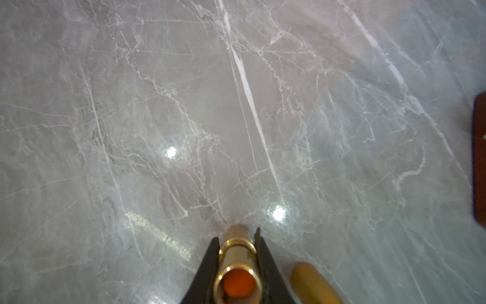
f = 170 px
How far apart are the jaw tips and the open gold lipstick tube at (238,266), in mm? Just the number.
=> 40
